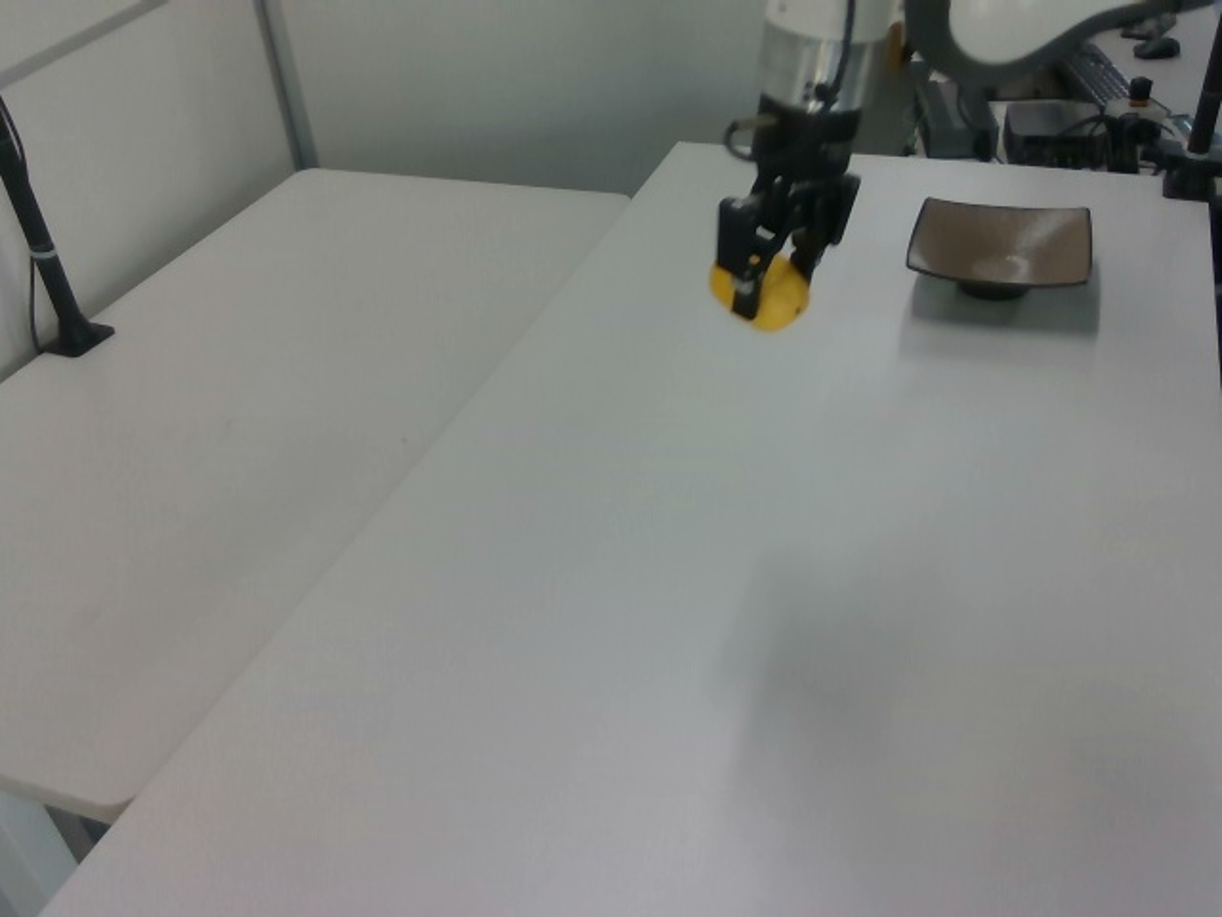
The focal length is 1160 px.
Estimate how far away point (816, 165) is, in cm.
85.1
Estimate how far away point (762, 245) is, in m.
0.898
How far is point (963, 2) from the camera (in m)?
0.689
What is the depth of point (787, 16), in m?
0.799
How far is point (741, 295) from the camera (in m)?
0.920
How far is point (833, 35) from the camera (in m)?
0.790
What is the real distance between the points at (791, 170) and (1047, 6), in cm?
21.6
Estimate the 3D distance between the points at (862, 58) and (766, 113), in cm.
8.0
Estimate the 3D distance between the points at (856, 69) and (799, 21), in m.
0.052
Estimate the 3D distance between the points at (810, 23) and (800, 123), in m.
0.070
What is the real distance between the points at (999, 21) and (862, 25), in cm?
12.1
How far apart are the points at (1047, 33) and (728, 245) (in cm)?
27.0
